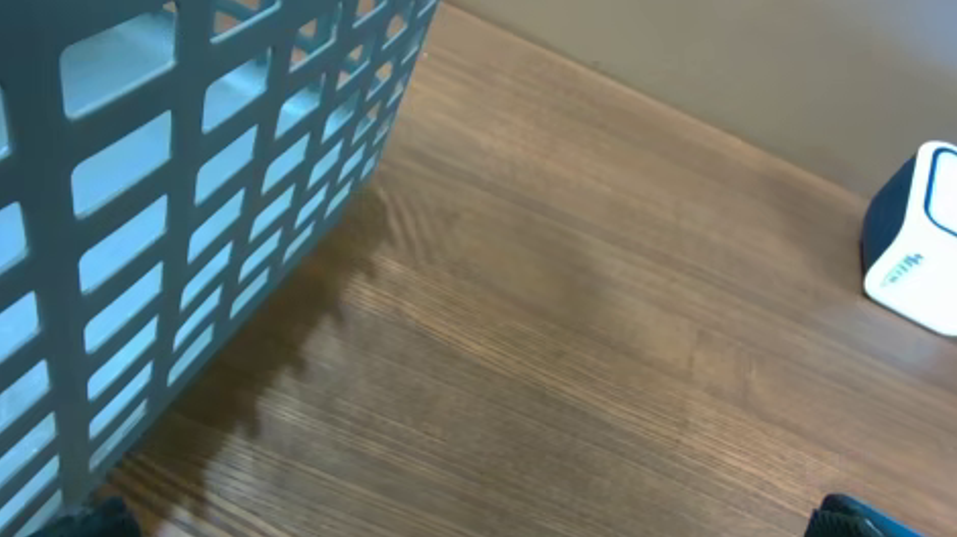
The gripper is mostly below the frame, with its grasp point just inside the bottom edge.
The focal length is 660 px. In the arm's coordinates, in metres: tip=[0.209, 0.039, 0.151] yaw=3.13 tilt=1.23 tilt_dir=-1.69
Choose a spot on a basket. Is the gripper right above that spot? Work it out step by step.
Basket: pixel (117, 94)
Where the gripper would land: below the picture
Offset right in the picture ≈ -0.070 m
Offset up in the picture ≈ 0.060 m
Picture right, in the arm's axes = (cos(yaw), sin(yaw)) = (cos(3.13), sin(3.13)) = (-1.000, 0.012)
Picture up, in the arm's axes = (-sin(yaw), cos(yaw)) = (-0.012, -1.000)
Move = offset right · picture right + offset up · picture up = -0.070 · (-1.000, 0.012) + 0.060 · (-0.012, -1.000) = (0.069, -0.061) m
New position = tip + move = (0.209, 0.039) + (0.069, -0.061) = (0.278, -0.022) m
Length of the move = √(0.069² + (-0.061)²) = 0.092 m
Lined up (within 0.02 m)? 0.092 ≥ 0.02, so no
